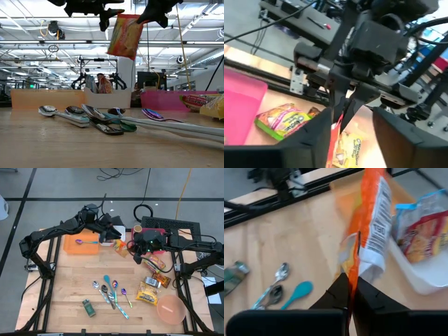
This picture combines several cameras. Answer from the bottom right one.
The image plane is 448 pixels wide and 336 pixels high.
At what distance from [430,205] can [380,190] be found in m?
0.30

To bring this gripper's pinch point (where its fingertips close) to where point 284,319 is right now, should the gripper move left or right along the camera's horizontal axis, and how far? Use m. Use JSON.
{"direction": "left", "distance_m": 0.020}

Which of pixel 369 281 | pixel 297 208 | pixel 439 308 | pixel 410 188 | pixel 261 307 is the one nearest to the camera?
pixel 369 281

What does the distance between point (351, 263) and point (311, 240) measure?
1.294 feet

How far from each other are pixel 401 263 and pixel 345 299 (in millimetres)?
332

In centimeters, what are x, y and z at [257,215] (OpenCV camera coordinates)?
(-30.9, -14.3, 58.7)

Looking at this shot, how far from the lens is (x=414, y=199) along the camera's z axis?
1.421 ft

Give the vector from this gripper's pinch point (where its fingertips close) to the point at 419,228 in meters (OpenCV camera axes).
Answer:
(0.157, -0.066, 0.191)

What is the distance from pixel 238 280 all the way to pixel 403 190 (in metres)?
0.55

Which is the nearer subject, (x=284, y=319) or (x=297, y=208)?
(x=284, y=319)

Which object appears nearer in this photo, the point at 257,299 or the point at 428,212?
the point at 428,212

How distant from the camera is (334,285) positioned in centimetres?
8.2

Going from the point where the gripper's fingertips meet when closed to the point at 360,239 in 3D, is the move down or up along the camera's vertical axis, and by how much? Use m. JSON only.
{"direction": "up", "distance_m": 0.028}

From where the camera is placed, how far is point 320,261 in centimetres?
43.3

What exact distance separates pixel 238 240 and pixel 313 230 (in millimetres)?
283

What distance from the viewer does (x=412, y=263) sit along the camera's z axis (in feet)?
1.26

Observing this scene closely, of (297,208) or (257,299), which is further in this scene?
(297,208)

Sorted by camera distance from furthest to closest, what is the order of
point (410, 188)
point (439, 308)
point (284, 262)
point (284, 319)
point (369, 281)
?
point (410, 188) → point (284, 262) → point (439, 308) → point (369, 281) → point (284, 319)

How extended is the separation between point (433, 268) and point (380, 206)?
1.117ft

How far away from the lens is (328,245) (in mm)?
461

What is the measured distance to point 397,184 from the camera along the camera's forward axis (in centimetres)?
47.1

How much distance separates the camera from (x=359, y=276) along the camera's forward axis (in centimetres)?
9.6

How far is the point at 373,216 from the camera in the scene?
0.11m

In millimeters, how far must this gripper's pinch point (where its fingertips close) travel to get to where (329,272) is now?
304

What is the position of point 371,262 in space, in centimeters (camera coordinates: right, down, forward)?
(2.4, 0.7, 10.1)

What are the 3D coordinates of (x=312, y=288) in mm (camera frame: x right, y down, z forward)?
(-61, 95, 390)

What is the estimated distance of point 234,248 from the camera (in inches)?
20.22
